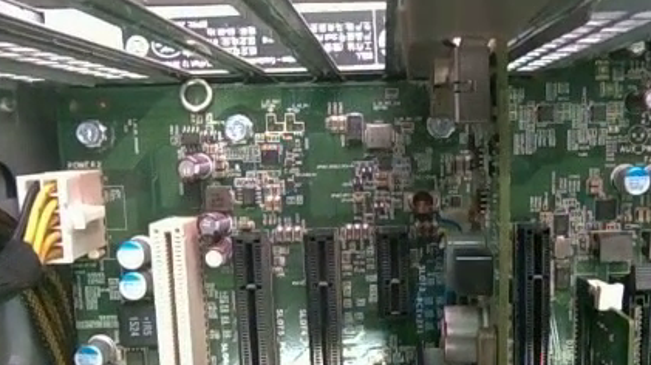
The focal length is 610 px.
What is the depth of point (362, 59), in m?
0.175
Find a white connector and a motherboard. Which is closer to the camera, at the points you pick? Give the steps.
White connector: at (61, 217), depth ≈ 15.3 cm
Motherboard: at (308, 143), depth ≈ 17.6 cm
Depths: 15.3 < 17.6
Closer to the camera: white connector
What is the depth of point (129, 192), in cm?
17.5
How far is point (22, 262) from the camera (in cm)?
13.6
